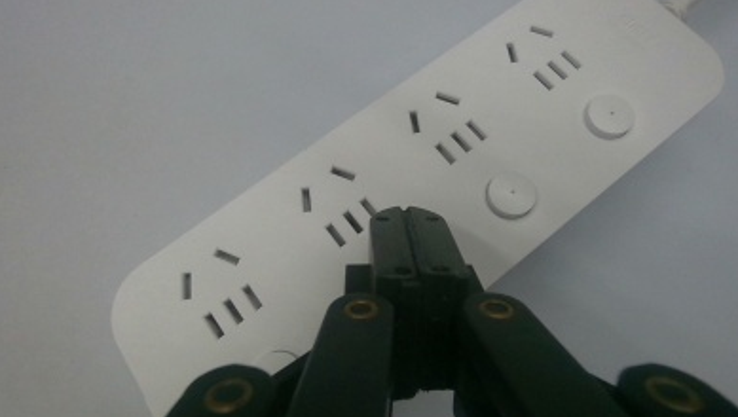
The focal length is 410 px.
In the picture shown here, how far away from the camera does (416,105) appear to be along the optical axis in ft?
0.433

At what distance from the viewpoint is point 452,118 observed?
0.130m

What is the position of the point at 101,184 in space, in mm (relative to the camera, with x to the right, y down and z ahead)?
(-104, -9, 158)

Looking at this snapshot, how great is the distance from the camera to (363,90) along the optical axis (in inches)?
6.69

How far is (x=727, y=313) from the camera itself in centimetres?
14.4

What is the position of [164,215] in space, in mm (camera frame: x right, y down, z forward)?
(-78, 3, 154)

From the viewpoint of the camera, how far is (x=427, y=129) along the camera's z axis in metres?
0.129

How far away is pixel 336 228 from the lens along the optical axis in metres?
0.120

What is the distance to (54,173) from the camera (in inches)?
6.26

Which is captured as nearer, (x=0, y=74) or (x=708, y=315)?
(x=708, y=315)

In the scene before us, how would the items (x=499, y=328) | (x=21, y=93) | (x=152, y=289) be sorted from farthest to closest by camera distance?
(x=21, y=93)
(x=152, y=289)
(x=499, y=328)

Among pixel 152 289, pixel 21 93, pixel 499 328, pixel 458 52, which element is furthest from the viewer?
pixel 21 93

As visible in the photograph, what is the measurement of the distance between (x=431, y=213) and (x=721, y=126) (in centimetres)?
14.1

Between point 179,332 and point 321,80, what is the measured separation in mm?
110

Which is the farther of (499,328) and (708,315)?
(708,315)

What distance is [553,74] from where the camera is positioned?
5.31 inches

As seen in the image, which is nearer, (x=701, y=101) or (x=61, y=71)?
(x=701, y=101)

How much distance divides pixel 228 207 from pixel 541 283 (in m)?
0.110

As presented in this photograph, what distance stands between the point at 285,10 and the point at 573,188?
0.459 ft

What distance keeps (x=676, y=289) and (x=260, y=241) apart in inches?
5.67

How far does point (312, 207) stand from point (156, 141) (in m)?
0.084

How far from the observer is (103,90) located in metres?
0.170

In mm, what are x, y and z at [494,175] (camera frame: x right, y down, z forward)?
(37, -10, 124)
